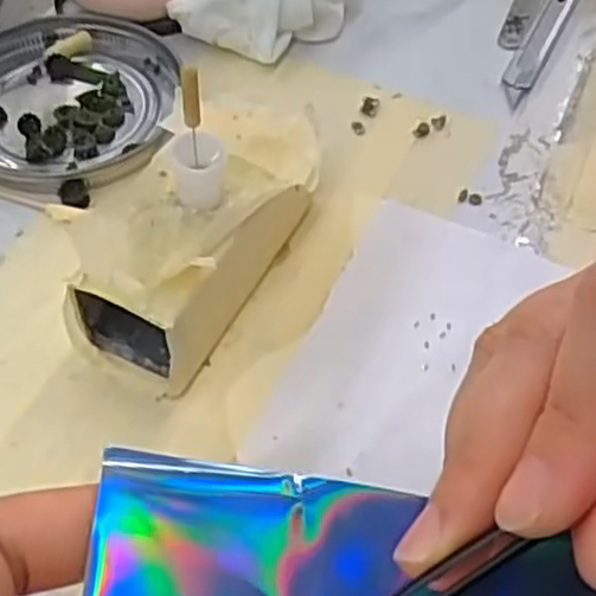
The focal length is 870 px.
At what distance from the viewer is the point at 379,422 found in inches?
8.98

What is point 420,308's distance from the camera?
249 millimetres

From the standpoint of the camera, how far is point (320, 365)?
23.7 centimetres

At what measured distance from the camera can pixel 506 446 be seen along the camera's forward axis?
6.13 inches

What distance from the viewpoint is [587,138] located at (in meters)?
0.295

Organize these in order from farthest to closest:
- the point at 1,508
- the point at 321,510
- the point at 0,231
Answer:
the point at 0,231, the point at 321,510, the point at 1,508

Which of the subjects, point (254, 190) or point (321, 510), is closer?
point (321, 510)

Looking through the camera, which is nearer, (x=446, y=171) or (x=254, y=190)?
(x=254, y=190)

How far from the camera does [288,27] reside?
31.2 cm

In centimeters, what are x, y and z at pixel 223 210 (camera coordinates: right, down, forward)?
(-1.9, -2.3, 22.6)

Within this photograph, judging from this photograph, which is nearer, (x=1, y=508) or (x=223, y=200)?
(x=1, y=508)

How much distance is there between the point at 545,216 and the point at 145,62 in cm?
15.1

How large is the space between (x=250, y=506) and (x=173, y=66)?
180 mm

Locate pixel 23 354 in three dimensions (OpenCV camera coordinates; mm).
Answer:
(-73, 15, 239)

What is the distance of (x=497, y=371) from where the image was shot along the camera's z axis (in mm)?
162

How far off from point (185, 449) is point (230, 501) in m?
0.047

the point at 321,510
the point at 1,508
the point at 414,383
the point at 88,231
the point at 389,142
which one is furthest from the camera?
the point at 389,142

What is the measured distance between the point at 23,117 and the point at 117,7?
0.061 m

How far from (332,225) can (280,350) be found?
0.047 meters

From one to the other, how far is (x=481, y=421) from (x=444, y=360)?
0.261ft

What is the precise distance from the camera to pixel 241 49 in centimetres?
31.2

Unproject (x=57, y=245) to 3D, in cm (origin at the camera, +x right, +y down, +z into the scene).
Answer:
(-7.1, -1.6, 26.2)

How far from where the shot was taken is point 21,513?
161mm
